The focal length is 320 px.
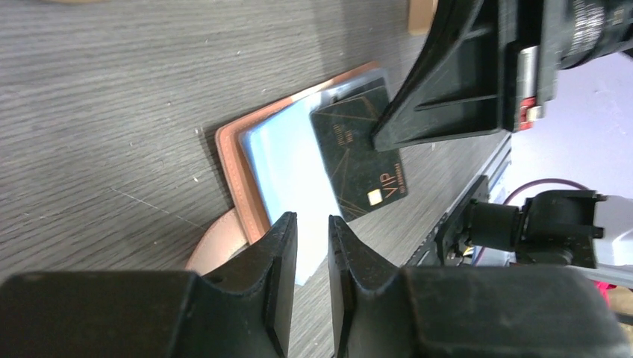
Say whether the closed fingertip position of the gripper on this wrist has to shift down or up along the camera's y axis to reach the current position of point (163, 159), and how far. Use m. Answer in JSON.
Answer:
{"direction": "up", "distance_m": 0.027}

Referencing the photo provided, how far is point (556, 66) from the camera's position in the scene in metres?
0.178

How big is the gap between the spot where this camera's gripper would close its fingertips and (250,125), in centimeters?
6.0

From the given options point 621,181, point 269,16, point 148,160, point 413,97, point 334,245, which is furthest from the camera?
point 621,181

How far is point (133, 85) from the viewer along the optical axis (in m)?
0.128

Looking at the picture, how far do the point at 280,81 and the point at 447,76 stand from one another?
0.102 m

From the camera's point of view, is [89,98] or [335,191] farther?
[335,191]

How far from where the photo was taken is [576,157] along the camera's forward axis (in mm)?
605

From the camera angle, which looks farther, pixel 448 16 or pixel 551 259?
pixel 551 259

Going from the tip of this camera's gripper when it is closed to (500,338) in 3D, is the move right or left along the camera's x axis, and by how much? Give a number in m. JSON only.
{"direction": "right", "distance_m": 0.020}

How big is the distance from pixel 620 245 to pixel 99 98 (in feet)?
1.475

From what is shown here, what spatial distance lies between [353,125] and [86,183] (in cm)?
14.7

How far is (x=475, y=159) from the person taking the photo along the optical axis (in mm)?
492

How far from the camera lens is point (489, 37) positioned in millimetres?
183

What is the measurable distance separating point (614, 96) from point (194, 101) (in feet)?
2.238

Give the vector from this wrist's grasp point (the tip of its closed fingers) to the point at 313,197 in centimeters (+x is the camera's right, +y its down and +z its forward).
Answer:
(0.0, -0.8, 5.0)

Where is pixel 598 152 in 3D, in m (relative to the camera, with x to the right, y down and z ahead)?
(0.513, -0.052, 0.580)

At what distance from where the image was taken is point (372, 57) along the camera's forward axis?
0.254m

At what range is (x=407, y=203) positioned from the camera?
327 mm

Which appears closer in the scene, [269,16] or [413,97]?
[269,16]

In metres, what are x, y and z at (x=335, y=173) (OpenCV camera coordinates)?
(0.012, -0.005, 0.209)

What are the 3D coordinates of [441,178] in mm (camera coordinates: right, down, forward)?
(151, -3, 389)

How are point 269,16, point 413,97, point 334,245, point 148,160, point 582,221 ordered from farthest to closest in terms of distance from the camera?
point 582,221
point 413,97
point 269,16
point 148,160
point 334,245

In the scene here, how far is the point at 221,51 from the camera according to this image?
0.155 m

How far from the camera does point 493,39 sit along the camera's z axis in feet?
0.593

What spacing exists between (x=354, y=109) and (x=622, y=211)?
335mm

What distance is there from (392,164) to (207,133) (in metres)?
0.130
